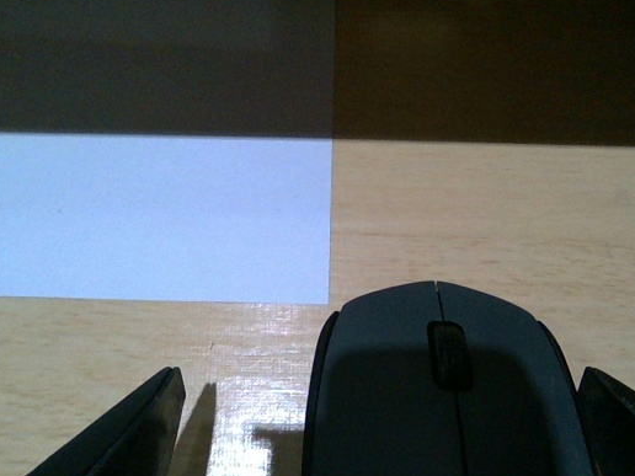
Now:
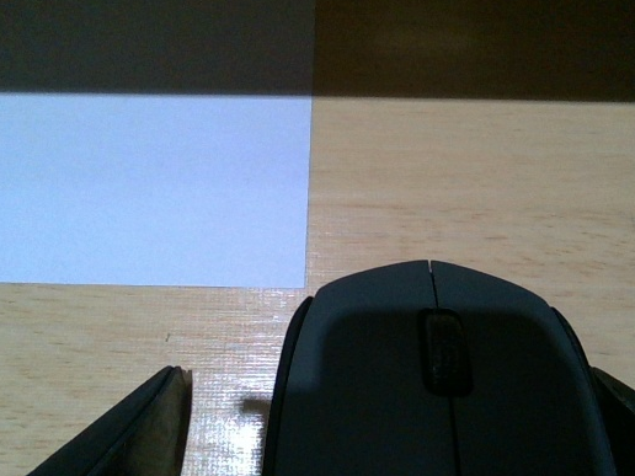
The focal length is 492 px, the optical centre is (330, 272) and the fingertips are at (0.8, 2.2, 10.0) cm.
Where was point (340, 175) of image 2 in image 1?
[357, 207]
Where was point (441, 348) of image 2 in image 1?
[447, 352]
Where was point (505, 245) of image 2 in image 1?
[498, 268]
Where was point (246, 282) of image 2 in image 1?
[278, 298]
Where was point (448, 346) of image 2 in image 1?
[453, 350]
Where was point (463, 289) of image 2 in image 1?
[464, 307]
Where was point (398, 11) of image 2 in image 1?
[405, 66]
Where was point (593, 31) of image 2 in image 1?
[573, 85]
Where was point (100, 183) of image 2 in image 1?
[150, 213]
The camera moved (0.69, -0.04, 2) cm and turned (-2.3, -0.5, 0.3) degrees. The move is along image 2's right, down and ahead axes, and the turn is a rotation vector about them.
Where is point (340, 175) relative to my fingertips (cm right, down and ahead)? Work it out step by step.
In image 1: (357, 207)
Lens distortion: small
With the camera's turn undone = (357, 207) rotated by (2.3, 0.5, -0.3) degrees = (361, 187)
Disparity in x = 361 - 340 = 21 px
Pixels from centre = 361 - 330 = 31 px
Depth = (focal length · move right - pixels from centre · move ahead) / disparity = (492 · 0.69 - 31 · 2) / 21 = (339.48 - 62) / 21 = 277.48 / 21 = 13.2 cm
Right of the camera = (x - centre x) · depth / focal length = (340 - 330) · 13.2 / 492 = 0.3 cm
Down from the camera = (y - centre y) · depth / focal length = (175 - 272) · 13.2 / 492 = -2.6 cm
Offset = (right, down, depth) - fingertips = (0.3, -2.6, 13.2) - (0.8, 2.2, 10.0) = (-0.5, -4.8, 3.2) cm
Between the fingers? no
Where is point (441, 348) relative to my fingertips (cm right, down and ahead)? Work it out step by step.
In image 1: (447, 352)
Lens distortion: small
With the camera's turn undone = (447, 352) rotated by (2.3, 0.5, -0.3) degrees = (451, 331)
Disparity in y = 331 - 348 = -17 px
Pixels from centre = 331 - 272 = 59 px
Depth = (focal length · move down - pixels from centre · move ahead) / disparity = (492 · (-0.04) - 59 · 2) / (-17) = (-19.68 - 118) / (-17) = -137.68 / (-17) = 8.1 cm
Right of the camera = (x - centre x) · depth / focal length = (441 - 330) · 8.1 / 492 = 1.8 cm
Down from the camera = (y - centre y) · depth / focal length = (348 - 272) · 8.1 / 492 = 1.3 cm
Offset = (right, down, depth) - fingertips = (1.8, 1.3, 8.1) - (0.8, 2.2, 10.0) = (1.0, -0.9, -1.9) cm
Between the fingers? no
